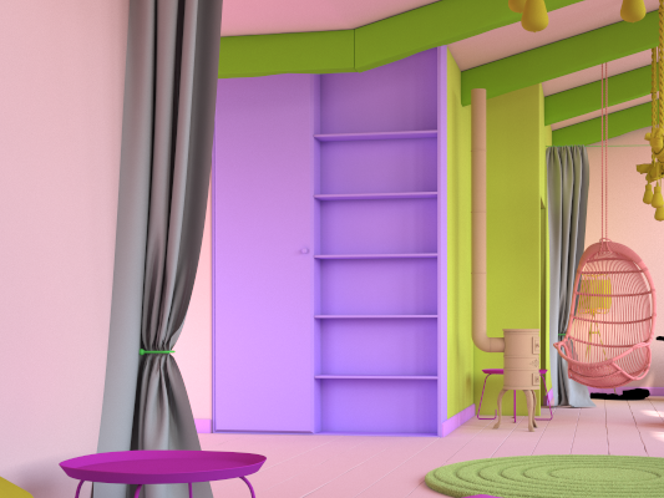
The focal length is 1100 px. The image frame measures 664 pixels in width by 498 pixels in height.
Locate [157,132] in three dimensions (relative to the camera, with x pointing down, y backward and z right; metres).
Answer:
(-0.42, -4.08, -0.63)

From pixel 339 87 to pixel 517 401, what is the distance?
351cm

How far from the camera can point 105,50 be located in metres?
3.98

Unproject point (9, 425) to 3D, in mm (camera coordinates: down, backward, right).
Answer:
(520, -3261, -949)

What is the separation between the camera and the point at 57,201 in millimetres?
3601

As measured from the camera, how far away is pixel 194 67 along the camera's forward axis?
4209mm

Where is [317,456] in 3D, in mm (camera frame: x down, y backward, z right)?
(1354, -7145, -98)

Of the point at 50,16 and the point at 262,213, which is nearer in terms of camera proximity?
the point at 50,16

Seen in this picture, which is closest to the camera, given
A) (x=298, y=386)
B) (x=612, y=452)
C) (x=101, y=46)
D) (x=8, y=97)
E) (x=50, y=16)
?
(x=8, y=97)

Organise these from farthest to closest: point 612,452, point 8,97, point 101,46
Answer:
point 612,452, point 101,46, point 8,97

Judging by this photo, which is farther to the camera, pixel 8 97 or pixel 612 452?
pixel 612 452

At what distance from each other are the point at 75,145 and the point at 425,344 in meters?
5.26

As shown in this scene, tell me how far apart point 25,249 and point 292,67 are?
4786 mm

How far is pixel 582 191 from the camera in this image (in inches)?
462

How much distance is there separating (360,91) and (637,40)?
2.45 meters

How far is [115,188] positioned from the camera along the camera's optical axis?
402 cm

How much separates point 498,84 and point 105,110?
20.3ft

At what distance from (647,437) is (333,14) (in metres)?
3.89

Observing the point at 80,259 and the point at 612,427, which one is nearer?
the point at 80,259

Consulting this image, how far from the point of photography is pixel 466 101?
9698mm

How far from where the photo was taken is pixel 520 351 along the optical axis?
8878 mm

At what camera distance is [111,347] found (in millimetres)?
3924

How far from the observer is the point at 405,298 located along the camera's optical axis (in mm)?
8699
